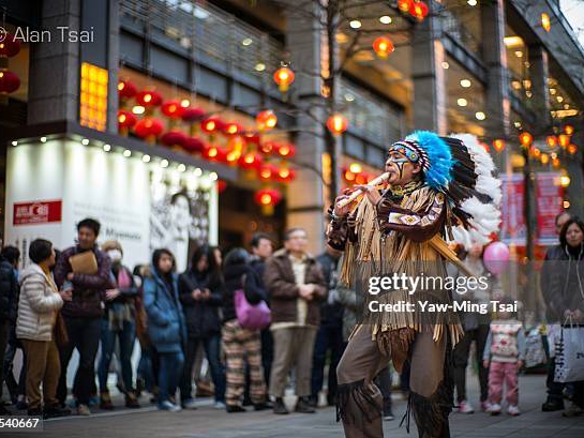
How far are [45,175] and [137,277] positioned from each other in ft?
5.61

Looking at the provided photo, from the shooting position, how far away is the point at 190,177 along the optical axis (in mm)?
14158

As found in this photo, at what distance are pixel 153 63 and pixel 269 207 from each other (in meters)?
6.21

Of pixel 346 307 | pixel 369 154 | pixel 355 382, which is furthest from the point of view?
pixel 369 154

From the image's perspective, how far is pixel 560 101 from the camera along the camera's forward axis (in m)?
8.16

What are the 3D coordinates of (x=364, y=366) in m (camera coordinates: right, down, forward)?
(0.40, 0.81, 4.76)

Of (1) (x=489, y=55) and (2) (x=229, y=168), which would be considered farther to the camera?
(2) (x=229, y=168)

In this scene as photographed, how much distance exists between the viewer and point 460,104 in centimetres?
1271

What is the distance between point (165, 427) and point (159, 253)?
253 cm

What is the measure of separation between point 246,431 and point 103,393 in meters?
2.60

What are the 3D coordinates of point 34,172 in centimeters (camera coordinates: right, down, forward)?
(-312, -56, 1052)

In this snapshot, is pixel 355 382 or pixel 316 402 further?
pixel 316 402

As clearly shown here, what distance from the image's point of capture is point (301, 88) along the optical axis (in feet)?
67.4

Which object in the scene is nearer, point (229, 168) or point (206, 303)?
point (206, 303)

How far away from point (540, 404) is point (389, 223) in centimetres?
529

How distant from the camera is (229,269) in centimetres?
956

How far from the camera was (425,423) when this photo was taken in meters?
4.63

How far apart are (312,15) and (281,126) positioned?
8.55m

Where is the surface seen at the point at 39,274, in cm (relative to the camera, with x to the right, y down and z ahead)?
(-225, 50, 773)

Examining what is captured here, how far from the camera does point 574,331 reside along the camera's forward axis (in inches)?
309

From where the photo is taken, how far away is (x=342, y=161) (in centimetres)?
2302

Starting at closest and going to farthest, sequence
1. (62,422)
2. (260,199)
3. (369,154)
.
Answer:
(62,422)
(260,199)
(369,154)

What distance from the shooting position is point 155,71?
54.3 ft
